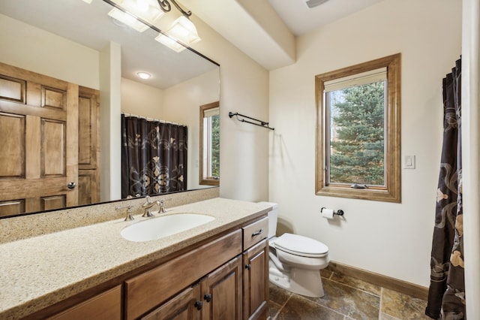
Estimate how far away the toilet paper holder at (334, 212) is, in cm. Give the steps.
Endpoints: (320, 210), (344, 213)
Actual span ~ 23.7 cm
Apparent span = sqrt((344 - 320)**2 + (213 - 210)**2) = 24 px
Focal length ~ 200 px
Depth = focal length * actual span / apparent span = 200 * 23.7 / 24 = 197.5 cm
